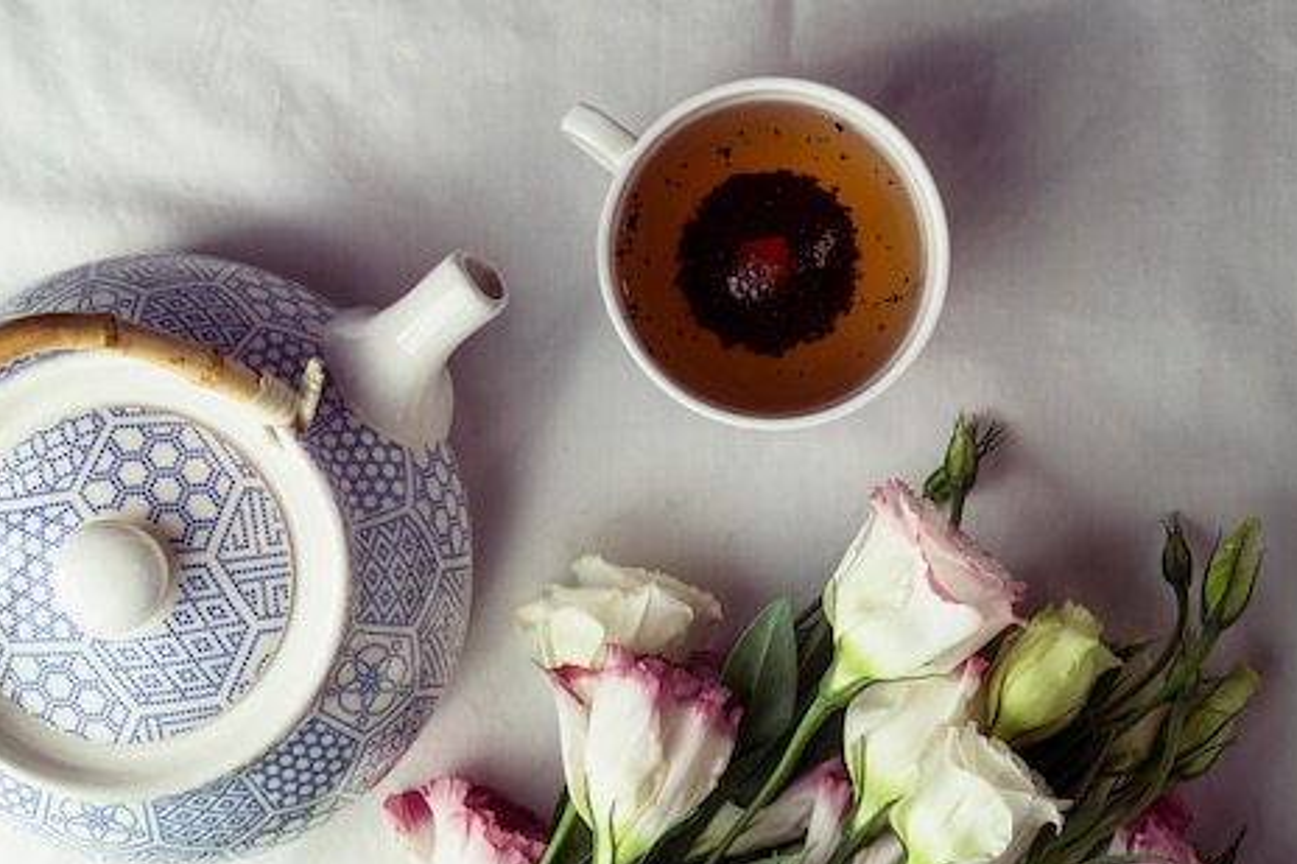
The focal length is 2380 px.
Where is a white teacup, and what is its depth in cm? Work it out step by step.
Pixel: (767, 250)
Opposite edges: (566, 116), (918, 350)
Span in the image = sqrt((918 - 566)**2 + (350 - 116)**2) = 423 px
Physical span ~ 11.8 cm
Depth = focal length * physical span / span in the image = 2380 * 11.8 / 423 = 66.4 cm
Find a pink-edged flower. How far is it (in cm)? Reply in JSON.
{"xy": [641, 747], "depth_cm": 57.5}
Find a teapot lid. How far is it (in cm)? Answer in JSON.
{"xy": [121, 577], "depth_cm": 55.3}
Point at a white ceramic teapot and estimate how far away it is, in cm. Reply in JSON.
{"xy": [160, 549], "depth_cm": 57.1}
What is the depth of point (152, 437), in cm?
58.7
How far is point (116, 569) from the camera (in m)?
0.55
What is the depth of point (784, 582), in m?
0.69
